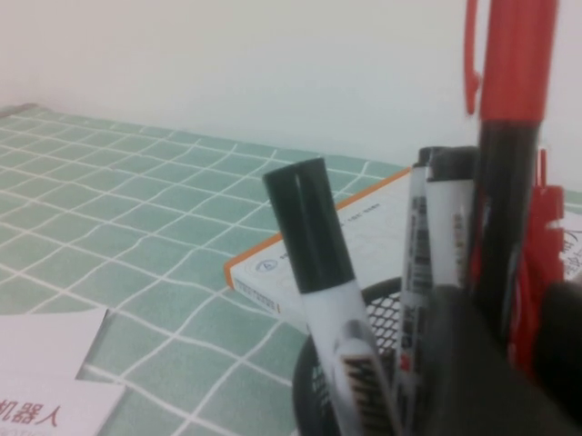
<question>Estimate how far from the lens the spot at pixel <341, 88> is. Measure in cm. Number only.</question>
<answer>55.0</answer>
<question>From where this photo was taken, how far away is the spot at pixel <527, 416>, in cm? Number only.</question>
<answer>6.9</answer>
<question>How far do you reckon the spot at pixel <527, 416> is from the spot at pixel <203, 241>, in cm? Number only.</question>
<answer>39.0</answer>
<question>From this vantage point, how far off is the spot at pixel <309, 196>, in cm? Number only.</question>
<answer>11.5</answer>
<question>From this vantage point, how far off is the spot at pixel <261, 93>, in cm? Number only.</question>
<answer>61.0</answer>
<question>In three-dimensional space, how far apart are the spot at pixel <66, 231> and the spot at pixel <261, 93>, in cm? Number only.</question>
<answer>25.7</answer>
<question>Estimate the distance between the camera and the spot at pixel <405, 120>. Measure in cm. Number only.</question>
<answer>52.8</answer>
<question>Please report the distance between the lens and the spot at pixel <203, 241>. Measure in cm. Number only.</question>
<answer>44.7</answer>
